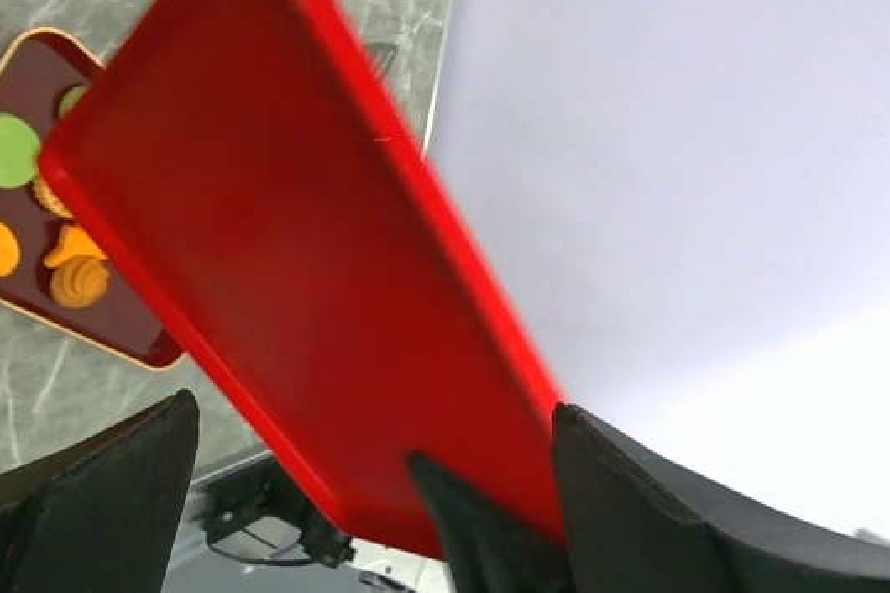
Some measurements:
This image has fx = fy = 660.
**Question:** If the camera pans right, will the dark red tray at pixel x=44, y=61 drift toward the middle of the frame?
**Answer:** No.

**Question:** If the lid at pixel x=239, y=162 is the target, is a rightward correction in the camera view the wrong move?
**Answer:** Yes.

**Question:** In the camera image, if the gripper moves a little to the left, is it moving away from or toward the lid at pixel x=239, y=162?
**Answer:** Toward.

**Question:** Suppose the lens faces north horizontally: is the dark red tray at pixel x=44, y=61 more to the east or west of the image centre?
**Answer:** West.

